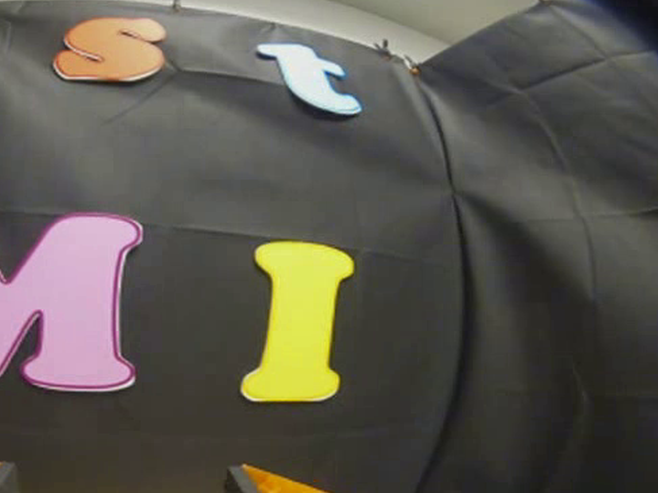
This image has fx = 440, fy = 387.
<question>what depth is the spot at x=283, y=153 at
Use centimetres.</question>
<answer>Roughly 71.8 centimetres.</answer>
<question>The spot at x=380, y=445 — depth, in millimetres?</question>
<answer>Roughly 724 millimetres.</answer>
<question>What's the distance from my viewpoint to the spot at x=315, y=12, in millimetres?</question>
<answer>Roughly 1132 millimetres.</answer>
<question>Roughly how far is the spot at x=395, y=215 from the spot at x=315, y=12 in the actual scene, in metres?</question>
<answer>Roughly 0.790 metres.</answer>
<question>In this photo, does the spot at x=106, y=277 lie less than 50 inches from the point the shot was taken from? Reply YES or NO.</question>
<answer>YES.</answer>
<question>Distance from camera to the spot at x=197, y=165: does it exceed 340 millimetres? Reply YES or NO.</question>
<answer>YES.</answer>
